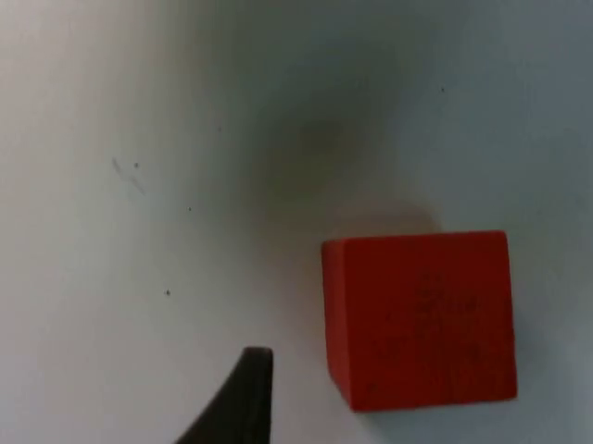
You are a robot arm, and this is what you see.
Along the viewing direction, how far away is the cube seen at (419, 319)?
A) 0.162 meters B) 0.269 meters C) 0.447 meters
A) 0.162 meters
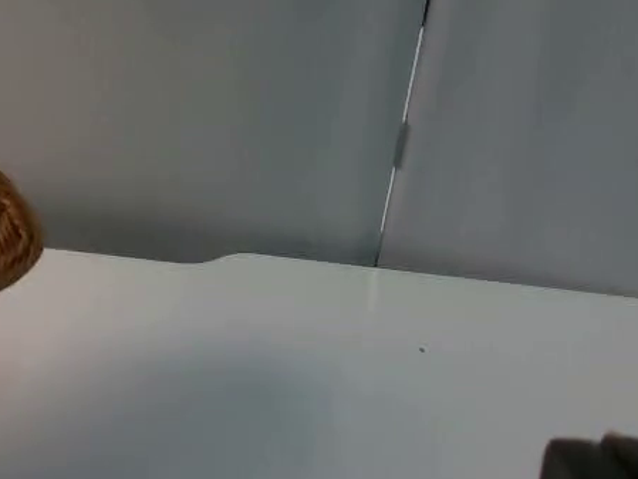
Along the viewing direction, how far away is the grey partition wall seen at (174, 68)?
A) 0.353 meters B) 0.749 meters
B) 0.749 meters
